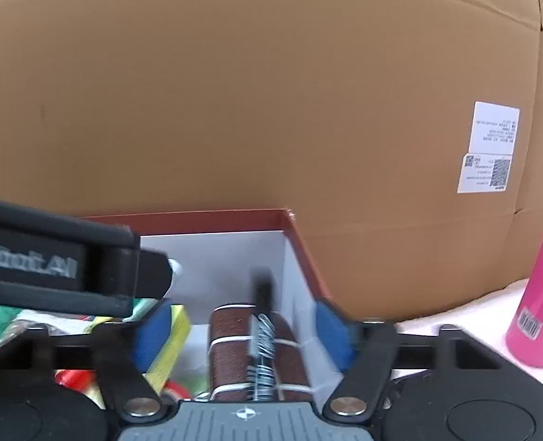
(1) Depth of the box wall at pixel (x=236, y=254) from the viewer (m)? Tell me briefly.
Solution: I'd say 0.272 meters.
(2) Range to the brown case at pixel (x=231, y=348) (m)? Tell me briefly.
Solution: 0.210 meters, roughly.
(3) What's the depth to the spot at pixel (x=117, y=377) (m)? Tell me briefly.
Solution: Depth: 0.062 meters.
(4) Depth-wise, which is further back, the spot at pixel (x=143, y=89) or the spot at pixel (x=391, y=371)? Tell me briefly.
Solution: The more distant is the spot at pixel (x=143, y=89).
